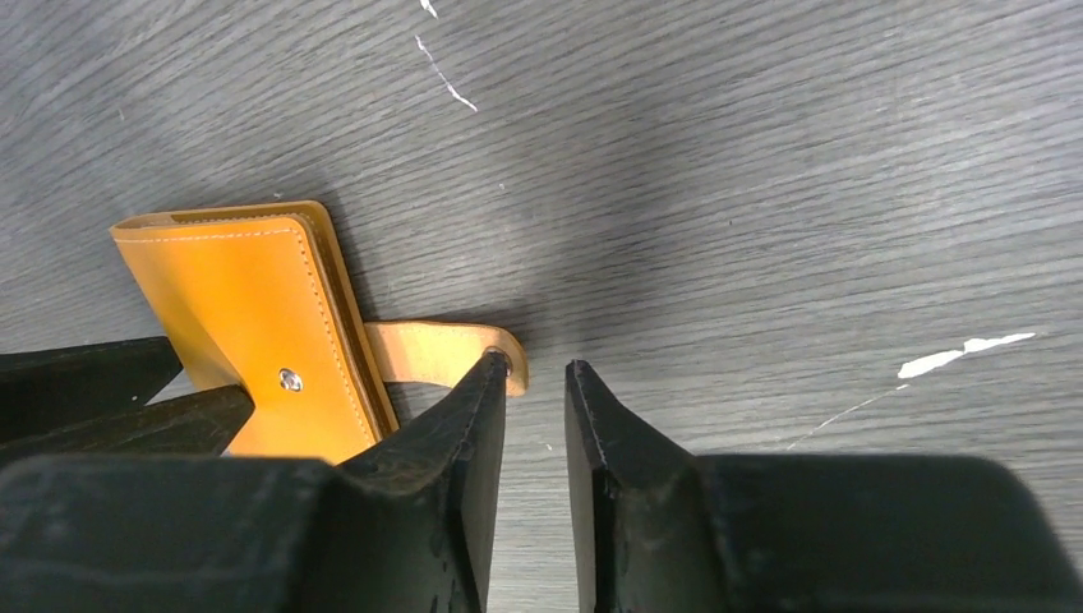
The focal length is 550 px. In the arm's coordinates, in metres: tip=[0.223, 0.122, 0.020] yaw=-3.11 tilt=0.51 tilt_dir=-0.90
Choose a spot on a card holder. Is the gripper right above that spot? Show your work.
Card holder: at (238, 267)
Spot straight below the gripper: (546, 350)
Error right in the picture ~ -0.085 m
Error up in the picture ~ 0.023 m
Picture right, in the arm's axes = (cos(yaw), sin(yaw)) = (cos(-3.11), sin(-3.11)) = (-1.000, -0.032)
Picture up, in the arm's axes = (-sin(yaw), cos(yaw)) = (0.032, -1.000)
Move = error right * picture right + error up * picture up = -0.085 * (-1.000, -0.032) + 0.023 * (0.032, -1.000) = (0.086, -0.020) m
Target = tip + move = (0.223, 0.122) + (0.086, -0.020) = (0.309, 0.102) m
Length of the move = sqrt(0.086**2 + (-0.020)**2) = 0.088 m
Lined up (within 0.02 m)? 0.088 >= 0.02, so no
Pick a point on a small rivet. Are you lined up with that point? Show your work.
Small rivet: at (291, 382)
Spot straight below the gripper: (546, 350)
Error right in the picture ~ -0.078 m
Error up in the picture ~ -0.017 m
Picture right, in the arm's axes = (cos(yaw), sin(yaw)) = (cos(-3.11), sin(-3.11)) = (-1.000, -0.032)
Picture up, in the arm's axes = (-sin(yaw), cos(yaw)) = (0.032, -1.000)
Move = error right * picture right + error up * picture up = -0.078 * (-1.000, -0.032) + (-0.017) * (0.032, -1.000) = (0.077, 0.019) m
Target = tip + move = (0.223, 0.122) + (0.077, 0.019) = (0.300, 0.141) m
Length of the move = sqrt(0.077**2 + 0.019**2) = 0.079 m
Lined up (within 0.02 m)? 0.079 >= 0.02, so no
